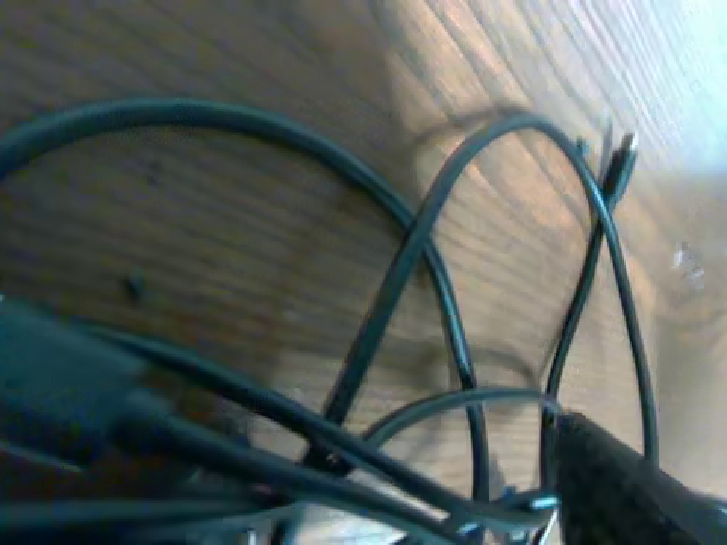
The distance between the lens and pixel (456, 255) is 5.6 in.
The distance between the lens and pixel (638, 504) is 2.5 in.
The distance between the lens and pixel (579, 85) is 7.0 in.
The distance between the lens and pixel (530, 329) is 7.0 in.
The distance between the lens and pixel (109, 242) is 3.2 in.
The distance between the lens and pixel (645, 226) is 9.7 in.
